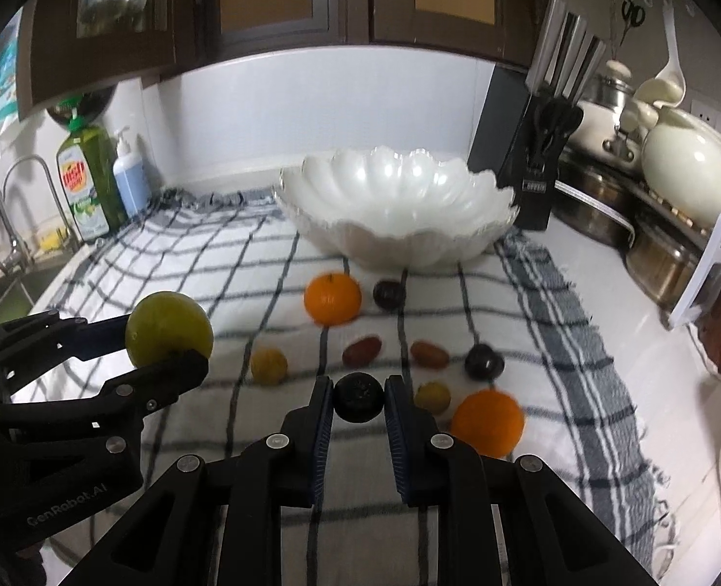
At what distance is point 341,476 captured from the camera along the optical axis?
15.1cm

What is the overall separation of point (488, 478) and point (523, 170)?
0.391 metres

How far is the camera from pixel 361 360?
210 mm

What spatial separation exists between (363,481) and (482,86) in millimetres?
580

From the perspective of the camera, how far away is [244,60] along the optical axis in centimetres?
35.0

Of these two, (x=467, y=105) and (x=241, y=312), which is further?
(x=467, y=105)

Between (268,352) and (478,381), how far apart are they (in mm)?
153

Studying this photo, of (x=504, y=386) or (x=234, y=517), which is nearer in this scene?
(x=234, y=517)

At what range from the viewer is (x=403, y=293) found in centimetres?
25.4

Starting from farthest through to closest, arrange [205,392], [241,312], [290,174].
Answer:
1. [290,174]
2. [241,312]
3. [205,392]

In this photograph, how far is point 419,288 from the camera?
282 millimetres

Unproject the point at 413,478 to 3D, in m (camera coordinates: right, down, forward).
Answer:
(0.014, 0.049, 0.068)

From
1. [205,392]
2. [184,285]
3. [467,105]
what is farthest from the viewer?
[467,105]

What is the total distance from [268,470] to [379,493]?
0.110 meters

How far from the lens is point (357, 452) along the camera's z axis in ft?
0.537

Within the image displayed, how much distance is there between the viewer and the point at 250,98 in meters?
0.398

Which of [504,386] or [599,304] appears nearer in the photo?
[504,386]

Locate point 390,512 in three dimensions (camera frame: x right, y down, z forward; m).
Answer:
(0.017, 0.121, 0.134)

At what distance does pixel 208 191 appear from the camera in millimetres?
477

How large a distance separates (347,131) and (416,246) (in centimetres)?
32.9

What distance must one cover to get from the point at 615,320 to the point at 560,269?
96mm

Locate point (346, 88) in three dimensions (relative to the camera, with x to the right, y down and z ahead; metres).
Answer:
(-0.023, -0.335, 0.408)

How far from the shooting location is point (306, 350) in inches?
8.91
